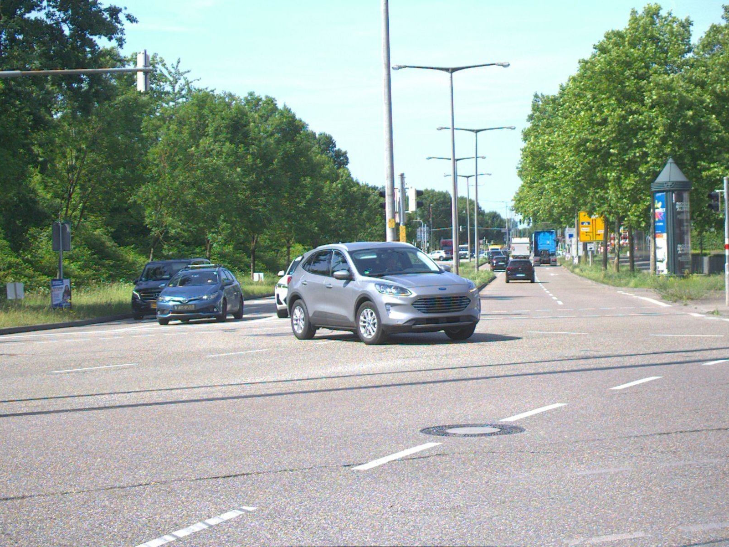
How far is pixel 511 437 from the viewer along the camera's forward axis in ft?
41.8

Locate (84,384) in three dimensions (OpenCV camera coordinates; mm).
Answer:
(-3415, 1346, 19130)

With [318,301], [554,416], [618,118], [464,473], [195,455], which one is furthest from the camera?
[618,118]

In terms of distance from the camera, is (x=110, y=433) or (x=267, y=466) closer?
(x=267, y=466)

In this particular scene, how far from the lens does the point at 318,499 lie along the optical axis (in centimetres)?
970

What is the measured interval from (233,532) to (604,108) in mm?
65597

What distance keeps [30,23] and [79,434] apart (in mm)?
33942

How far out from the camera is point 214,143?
2828 inches

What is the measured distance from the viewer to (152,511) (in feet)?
31.1

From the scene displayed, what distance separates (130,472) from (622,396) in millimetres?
6146

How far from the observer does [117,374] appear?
20.7 m

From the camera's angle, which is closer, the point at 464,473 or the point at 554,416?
the point at 464,473

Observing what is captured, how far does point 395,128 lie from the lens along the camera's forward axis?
1359 inches

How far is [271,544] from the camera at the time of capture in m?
8.36

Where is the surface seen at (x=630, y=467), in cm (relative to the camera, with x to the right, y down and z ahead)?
(185, 133, 1081)

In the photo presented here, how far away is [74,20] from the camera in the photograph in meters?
52.8

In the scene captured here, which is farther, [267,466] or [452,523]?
[267,466]

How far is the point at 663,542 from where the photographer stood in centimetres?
813

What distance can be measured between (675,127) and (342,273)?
150 feet

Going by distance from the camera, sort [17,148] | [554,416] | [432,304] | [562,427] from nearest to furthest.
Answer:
[562,427] → [554,416] → [432,304] → [17,148]

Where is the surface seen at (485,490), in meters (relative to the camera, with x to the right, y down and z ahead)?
(0.78, 1.39, 10.07)

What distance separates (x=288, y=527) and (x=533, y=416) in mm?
5684

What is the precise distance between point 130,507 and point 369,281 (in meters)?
16.0
